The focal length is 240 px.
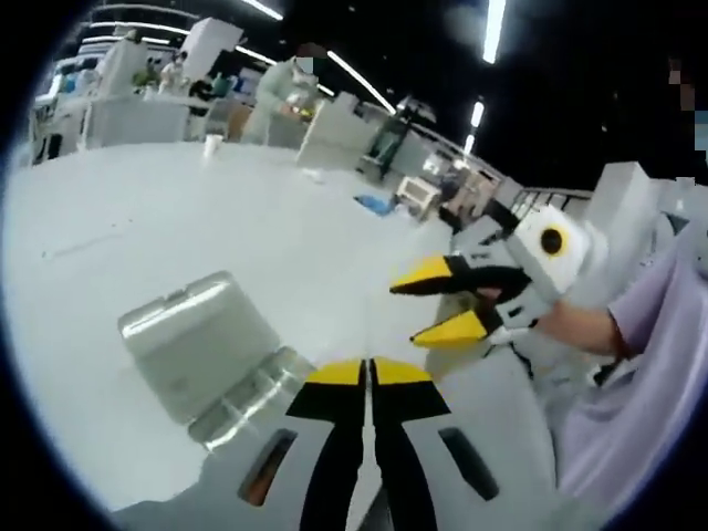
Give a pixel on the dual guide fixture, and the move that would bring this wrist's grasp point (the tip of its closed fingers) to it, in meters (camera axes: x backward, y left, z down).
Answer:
[194, 344], offset (-0.059, 0.171, 0.041)

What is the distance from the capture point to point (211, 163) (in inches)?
27.31

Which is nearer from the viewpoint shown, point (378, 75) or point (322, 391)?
point (322, 391)

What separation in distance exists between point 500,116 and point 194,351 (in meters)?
5.03

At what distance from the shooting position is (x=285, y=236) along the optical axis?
536 mm

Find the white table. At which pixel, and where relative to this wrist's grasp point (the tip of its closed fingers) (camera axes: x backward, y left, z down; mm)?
(166, 210), offset (-255, 435, -151)

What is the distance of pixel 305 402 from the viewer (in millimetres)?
70

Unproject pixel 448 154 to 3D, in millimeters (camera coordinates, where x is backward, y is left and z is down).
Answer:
(-4846, -1986, -2360)

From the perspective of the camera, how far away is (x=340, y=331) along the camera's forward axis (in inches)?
14.74

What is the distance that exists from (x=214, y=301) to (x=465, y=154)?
579.3cm

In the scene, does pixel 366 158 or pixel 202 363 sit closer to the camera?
pixel 202 363

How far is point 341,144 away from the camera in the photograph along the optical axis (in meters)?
1.28

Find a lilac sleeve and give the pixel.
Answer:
(652, 332)

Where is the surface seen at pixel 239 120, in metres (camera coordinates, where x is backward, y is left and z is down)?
(-2.396, 1.625, -1.787)

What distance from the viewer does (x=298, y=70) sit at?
3.957ft

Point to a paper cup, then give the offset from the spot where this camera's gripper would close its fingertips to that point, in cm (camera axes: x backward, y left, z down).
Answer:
(210, 144), offset (-56.7, 58.6, -48.1)

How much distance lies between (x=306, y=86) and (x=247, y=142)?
1.836ft

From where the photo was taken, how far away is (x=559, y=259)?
0.457ft

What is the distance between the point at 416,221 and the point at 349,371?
1182 millimetres

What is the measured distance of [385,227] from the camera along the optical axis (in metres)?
0.92

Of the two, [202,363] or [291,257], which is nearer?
[202,363]
